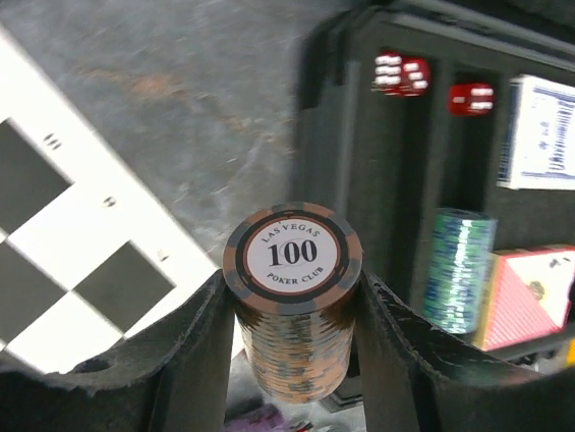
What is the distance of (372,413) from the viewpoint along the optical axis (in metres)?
0.11

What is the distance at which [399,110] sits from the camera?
0.811ft

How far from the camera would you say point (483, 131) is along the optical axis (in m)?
0.26

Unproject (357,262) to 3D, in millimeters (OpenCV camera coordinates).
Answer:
(20, 13, 125)

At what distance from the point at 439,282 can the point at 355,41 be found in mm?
138

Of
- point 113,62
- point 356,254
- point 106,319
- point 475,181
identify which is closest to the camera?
point 356,254

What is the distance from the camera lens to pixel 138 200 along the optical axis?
8.73 inches

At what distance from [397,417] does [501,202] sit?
219 millimetres

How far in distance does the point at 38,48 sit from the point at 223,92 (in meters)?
0.08

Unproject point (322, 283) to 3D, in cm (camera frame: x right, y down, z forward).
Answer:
(1.0, 1.9, 12.0)

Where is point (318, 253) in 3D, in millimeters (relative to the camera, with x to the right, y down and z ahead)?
(9, 11, 127)

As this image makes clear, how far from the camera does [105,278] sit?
8.74 inches

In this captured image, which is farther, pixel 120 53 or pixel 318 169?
pixel 318 169

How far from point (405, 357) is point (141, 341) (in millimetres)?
51

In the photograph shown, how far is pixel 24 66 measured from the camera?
0.617 feet

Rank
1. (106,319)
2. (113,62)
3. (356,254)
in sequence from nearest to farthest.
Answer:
(356,254) < (113,62) < (106,319)

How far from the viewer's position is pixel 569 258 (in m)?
0.30

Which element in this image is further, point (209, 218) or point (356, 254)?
point (209, 218)

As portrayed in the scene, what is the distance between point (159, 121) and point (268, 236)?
116 mm

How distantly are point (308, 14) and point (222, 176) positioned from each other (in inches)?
3.97

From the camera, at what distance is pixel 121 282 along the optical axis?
22.7 centimetres

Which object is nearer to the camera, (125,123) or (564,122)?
(125,123)

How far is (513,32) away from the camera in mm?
241
